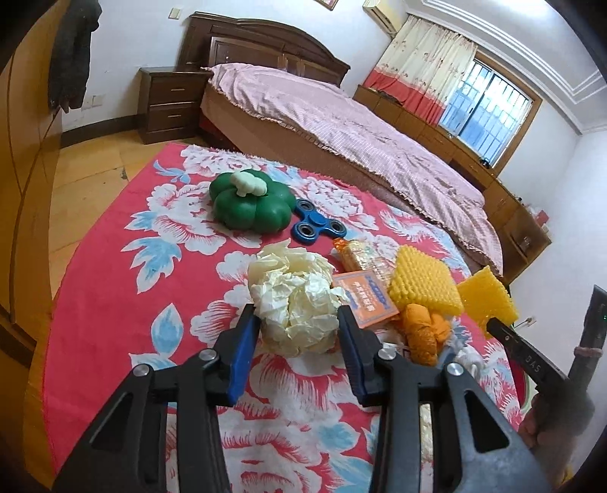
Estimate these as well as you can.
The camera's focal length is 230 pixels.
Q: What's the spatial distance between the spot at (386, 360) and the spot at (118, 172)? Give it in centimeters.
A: 143.3
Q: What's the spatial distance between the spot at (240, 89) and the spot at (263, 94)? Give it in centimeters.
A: 17.4
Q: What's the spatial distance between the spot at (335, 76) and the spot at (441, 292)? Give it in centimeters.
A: 297.4
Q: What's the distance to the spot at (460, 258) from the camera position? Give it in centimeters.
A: 39.5
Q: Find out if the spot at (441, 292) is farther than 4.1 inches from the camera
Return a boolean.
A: True
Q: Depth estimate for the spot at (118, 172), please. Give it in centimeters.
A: 94.0
